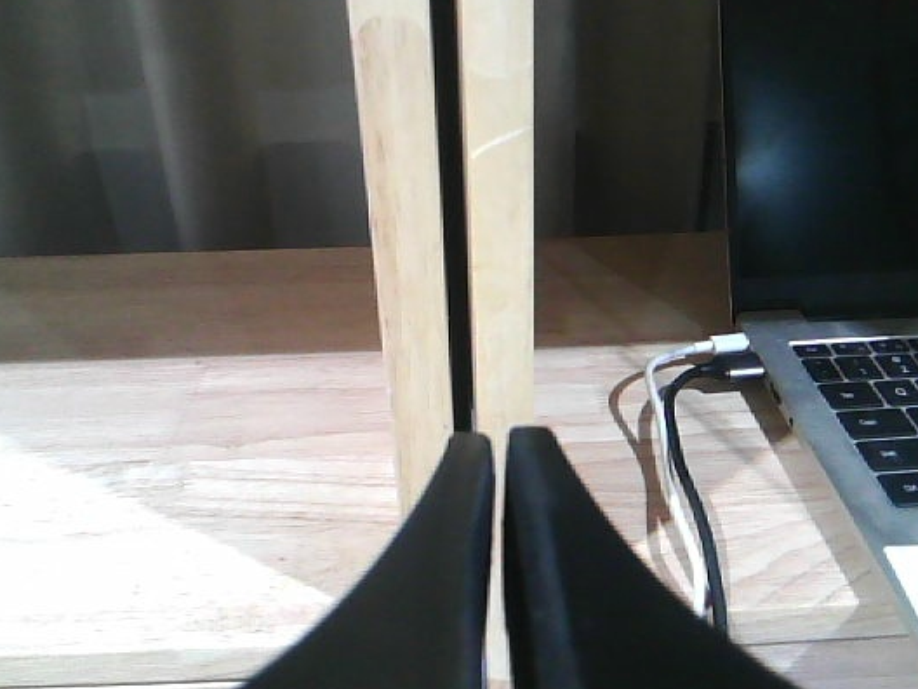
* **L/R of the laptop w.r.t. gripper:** Right
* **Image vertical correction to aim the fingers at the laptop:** Up
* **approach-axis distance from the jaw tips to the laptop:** 34 cm
